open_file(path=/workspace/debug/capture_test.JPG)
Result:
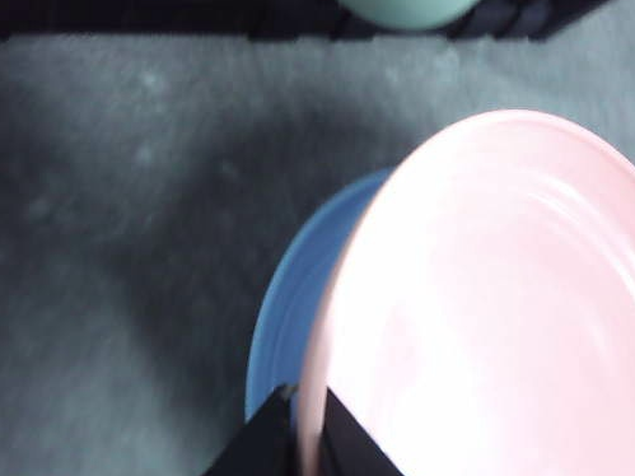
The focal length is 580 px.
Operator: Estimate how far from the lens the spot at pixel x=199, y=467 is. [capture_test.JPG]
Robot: 8.2 in
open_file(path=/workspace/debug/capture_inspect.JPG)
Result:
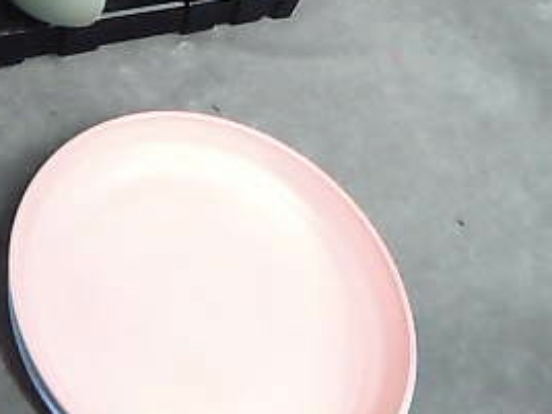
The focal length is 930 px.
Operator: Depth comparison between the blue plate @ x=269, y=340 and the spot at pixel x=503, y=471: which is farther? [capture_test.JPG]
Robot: the blue plate @ x=269, y=340
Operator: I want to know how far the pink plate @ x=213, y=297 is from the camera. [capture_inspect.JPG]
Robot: 18.1 in
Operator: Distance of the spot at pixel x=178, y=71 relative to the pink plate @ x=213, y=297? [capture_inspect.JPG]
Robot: 6.2 in
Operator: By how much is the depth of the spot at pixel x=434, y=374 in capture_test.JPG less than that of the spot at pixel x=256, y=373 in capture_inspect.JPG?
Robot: 11.8 in
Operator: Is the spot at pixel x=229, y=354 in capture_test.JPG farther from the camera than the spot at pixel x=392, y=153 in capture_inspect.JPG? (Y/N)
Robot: N
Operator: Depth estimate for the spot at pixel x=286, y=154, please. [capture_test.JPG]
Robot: 10.3 in
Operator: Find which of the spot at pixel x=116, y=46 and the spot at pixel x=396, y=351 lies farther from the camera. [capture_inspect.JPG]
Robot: the spot at pixel x=116, y=46
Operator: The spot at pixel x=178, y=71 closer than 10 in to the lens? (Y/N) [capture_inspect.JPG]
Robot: N
